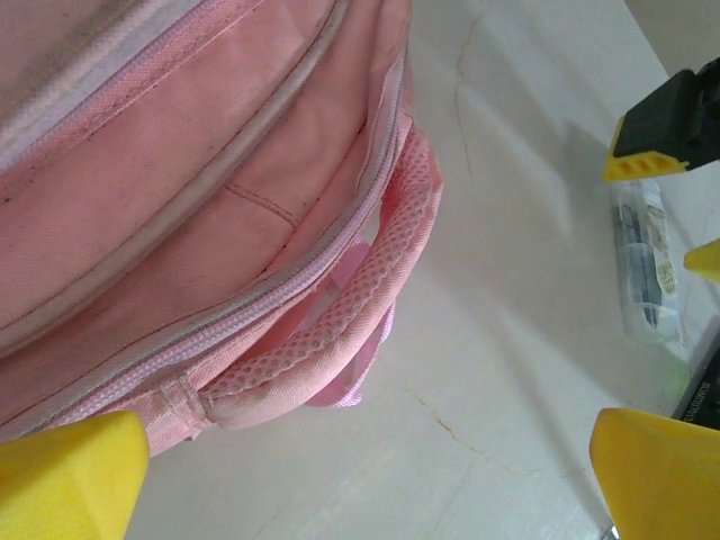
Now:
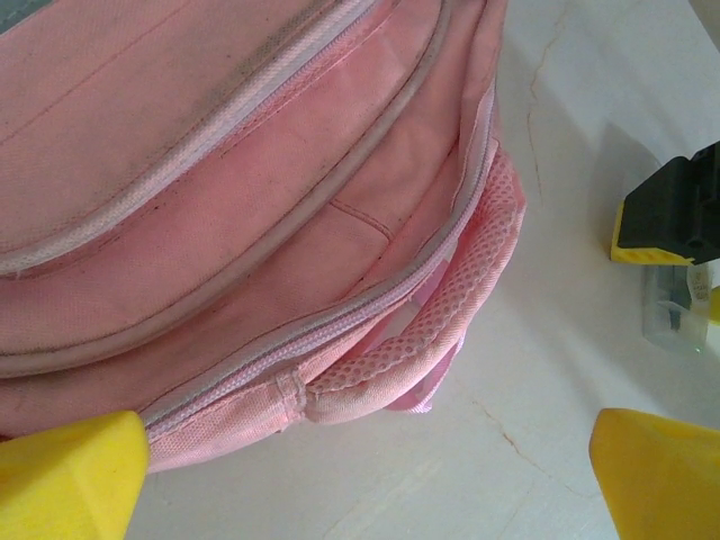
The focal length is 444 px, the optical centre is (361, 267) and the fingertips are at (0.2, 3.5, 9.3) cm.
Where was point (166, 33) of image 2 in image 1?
out of view
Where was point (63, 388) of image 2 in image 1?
out of view
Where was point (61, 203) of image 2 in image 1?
out of view
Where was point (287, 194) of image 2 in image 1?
[168, 179]
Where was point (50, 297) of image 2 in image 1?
out of view
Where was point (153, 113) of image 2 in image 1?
out of view
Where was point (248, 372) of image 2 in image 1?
[120, 383]
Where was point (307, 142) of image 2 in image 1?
[191, 120]
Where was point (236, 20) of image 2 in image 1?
out of view
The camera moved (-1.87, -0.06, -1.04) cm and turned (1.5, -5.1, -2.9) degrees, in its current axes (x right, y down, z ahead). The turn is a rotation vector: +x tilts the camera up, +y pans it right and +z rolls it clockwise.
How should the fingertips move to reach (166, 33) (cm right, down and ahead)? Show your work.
Same point in image 1: out of view, so can't triangulate
Depth by eye ≈ 12.2 cm
Right of the camera = (x - centre x) × depth / focal length = (166 - 361) × 12.2 / 444 = -5.4 cm
Down from the camera = (y - centre y) × depth / focal length = (33 - 267) × 12.2 / 444 = -6.4 cm
From the fingertips = (right, down, depth) - fingertips = (-5.4, -6.4, 12.2) - (0.2, 3.5, 9.3) = (-5.6, -9.9, 2.9) cm
Between the fingers? no
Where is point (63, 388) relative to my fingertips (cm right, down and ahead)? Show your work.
Same point in image 1: out of view, so can't triangulate
Depth by eye ≈ 11.9 cm
Right of the camera = (x - centre x) × depth / focal length = (63 - 361) × 11.9 / 444 = -8.0 cm
Down from the camera = (y - centre y) × depth / focal length = (388 - 267) × 11.9 / 444 = 3.2 cm
From the fingertips = (right, down, depth) - fingertips = (-8.0, 3.2, 11.9) - (0.2, 3.5, 9.3) = (-8.2, -0.3, 2.6) cm
Between the fingers? no
